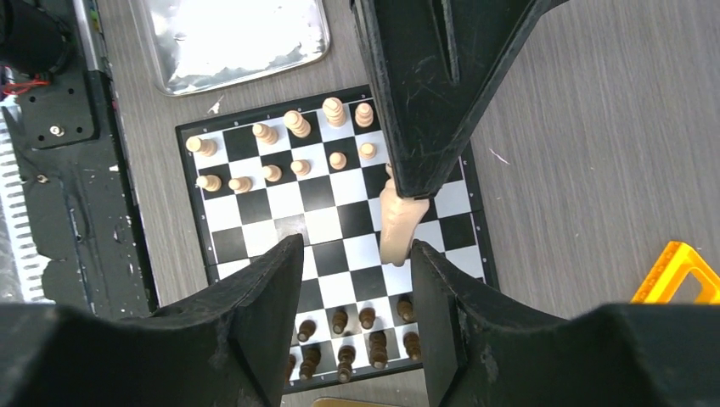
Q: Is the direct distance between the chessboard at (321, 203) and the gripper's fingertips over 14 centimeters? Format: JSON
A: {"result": true}
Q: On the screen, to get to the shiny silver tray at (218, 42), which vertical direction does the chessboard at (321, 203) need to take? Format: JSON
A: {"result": "up"}
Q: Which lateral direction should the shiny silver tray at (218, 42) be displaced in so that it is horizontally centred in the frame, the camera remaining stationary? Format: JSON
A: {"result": "right"}
